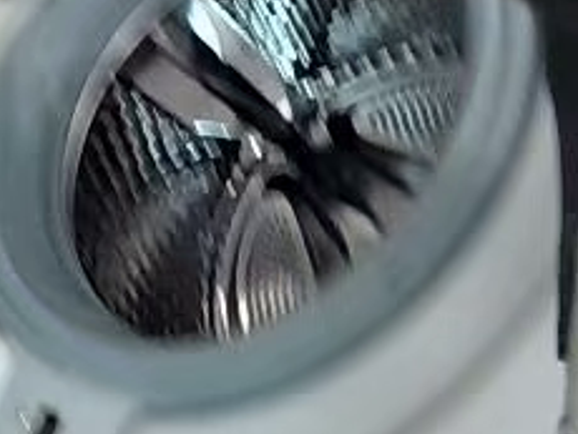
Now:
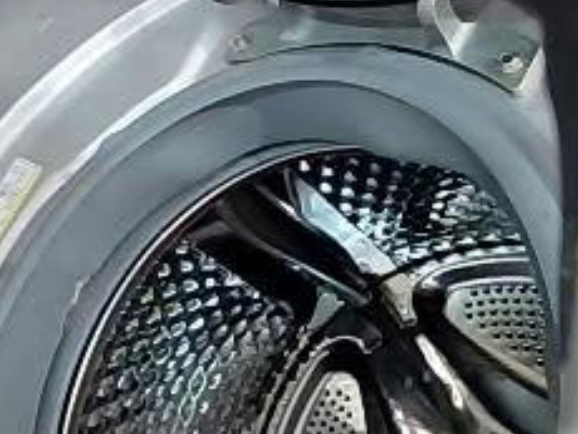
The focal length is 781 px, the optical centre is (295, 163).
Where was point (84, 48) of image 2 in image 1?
out of view
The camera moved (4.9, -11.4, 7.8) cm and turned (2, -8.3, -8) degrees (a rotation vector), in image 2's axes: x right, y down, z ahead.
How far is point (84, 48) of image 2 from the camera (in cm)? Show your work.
Same point in image 1: out of view, so can't triangulate
Depth ≈ 47.7 cm
